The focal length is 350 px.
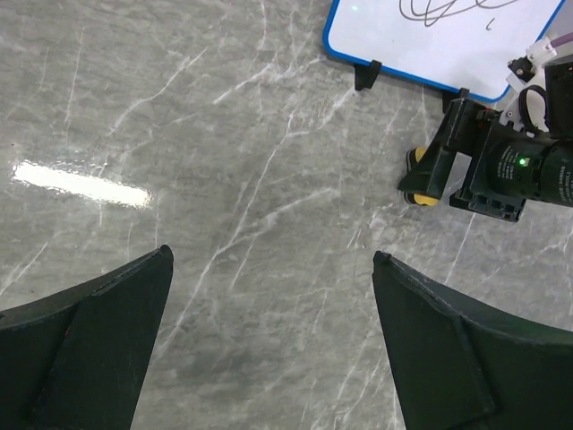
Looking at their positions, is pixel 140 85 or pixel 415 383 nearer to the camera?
pixel 415 383

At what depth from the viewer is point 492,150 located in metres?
0.333

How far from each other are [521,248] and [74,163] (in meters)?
0.602

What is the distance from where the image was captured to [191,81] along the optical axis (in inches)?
13.49

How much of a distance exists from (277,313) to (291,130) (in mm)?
197

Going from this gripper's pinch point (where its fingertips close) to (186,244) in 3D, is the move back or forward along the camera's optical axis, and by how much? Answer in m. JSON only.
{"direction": "forward", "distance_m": 0.181}

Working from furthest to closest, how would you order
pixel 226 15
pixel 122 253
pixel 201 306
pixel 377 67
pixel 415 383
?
pixel 377 67 → pixel 226 15 → pixel 201 306 → pixel 122 253 → pixel 415 383

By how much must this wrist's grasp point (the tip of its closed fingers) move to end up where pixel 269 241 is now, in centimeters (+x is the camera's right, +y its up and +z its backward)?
(-1.1, -0.7, -21.6)

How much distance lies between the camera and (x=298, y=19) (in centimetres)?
39.9

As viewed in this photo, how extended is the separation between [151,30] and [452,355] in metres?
0.367

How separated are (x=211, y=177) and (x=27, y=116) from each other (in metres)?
0.159

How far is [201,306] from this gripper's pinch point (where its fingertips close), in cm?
20.8

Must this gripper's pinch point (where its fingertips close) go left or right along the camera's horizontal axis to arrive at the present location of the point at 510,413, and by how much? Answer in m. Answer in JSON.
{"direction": "right", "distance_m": 0.046}

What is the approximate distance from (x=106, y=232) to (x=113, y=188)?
0.128 ft

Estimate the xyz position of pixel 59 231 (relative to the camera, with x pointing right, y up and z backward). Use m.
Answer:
(-0.188, -0.012, -0.289)

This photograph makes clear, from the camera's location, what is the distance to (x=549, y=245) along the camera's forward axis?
1.857ft

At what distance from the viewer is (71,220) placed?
0.293 m

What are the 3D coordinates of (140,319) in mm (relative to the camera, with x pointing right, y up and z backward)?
(-49, -34, -117)

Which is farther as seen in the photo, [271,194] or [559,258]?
[559,258]

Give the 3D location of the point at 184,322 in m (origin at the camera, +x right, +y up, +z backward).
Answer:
(-0.093, -0.097, -0.325)

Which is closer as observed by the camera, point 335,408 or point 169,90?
point 169,90

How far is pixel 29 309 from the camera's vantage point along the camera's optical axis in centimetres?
8.2

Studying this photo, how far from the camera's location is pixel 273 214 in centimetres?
36.9

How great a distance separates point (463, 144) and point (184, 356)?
0.338m

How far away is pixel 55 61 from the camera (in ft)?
0.970

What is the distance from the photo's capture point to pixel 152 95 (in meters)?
0.327

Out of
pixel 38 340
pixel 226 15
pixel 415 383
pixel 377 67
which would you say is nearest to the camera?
pixel 38 340
